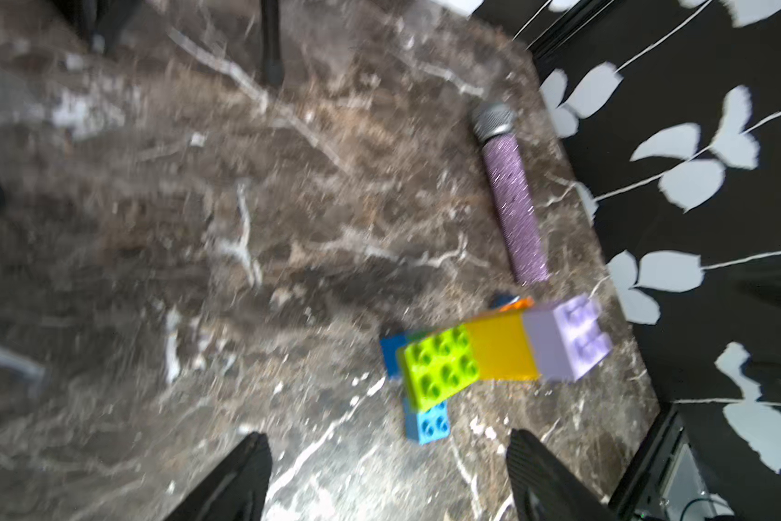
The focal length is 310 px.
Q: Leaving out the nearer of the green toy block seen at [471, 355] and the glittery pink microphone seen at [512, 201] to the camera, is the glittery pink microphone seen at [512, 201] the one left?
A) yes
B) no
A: A)
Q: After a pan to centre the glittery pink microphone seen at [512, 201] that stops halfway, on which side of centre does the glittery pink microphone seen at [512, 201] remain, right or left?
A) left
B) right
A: B)
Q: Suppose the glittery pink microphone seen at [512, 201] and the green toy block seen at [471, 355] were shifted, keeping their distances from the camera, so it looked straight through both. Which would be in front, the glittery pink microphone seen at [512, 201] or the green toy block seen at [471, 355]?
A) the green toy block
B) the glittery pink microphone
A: A)
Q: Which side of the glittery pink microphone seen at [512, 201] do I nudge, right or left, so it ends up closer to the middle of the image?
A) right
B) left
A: A)
